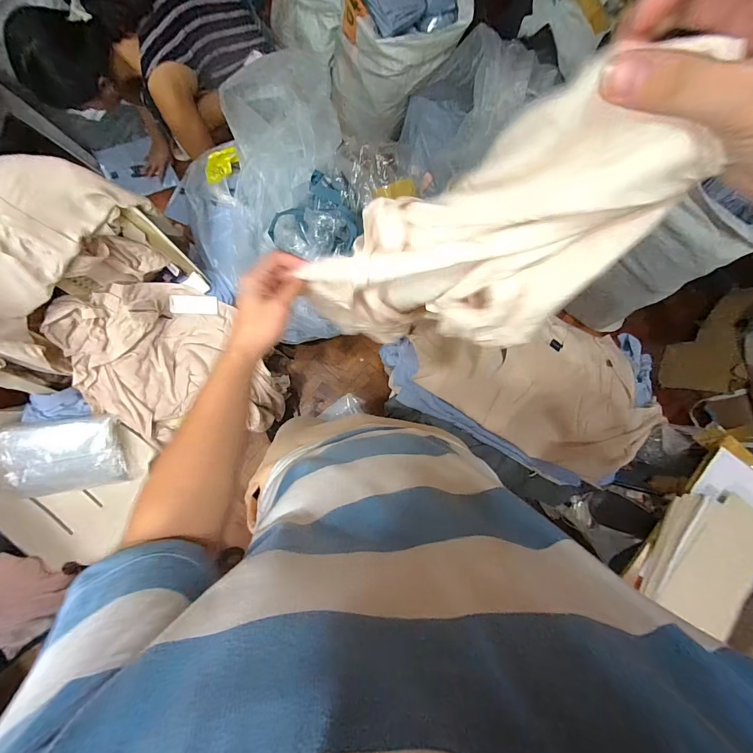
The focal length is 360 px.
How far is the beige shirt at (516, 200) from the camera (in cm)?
29.6
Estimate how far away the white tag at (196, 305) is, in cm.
97.8
